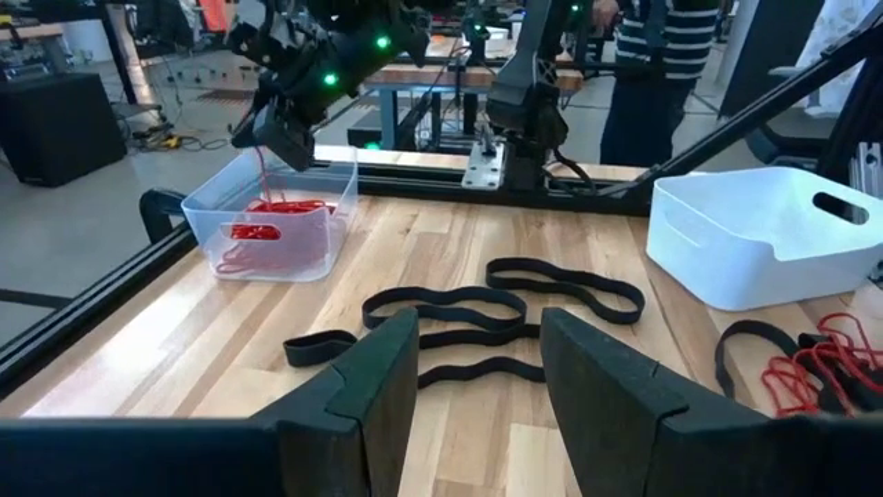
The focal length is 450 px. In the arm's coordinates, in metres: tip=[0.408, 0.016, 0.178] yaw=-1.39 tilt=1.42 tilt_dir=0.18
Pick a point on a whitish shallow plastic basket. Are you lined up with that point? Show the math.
Whitish shallow plastic basket: pixel (752, 247)
Where the gripper would land if it went straight down: below the image
Offset right in the image ≈ 0.243 m
Offset up in the image ≈ 0.239 m
Image right, in the arm's axes = (cos(yaw), sin(yaw)) = (cos(-1.39), sin(-1.39)) = (0.180, -0.984)
Image up, in the arm's axes = (-sin(yaw), cos(yaw)) = (0.984, 0.180)
Move = offset right × image right + offset up × image up = 0.243 × (0.180, -0.984) + 0.239 × (0.984, 0.180) = (0.279, -0.196) m
Target = tip + move = (0.408, 0.016) + (0.279, -0.196) = (0.687, -0.180) m
Length of the move = √(0.279² + (-0.196)²) = 0.341 m
Lined up (within 0.02 m)? 0.341 ≥ 0.02, so no
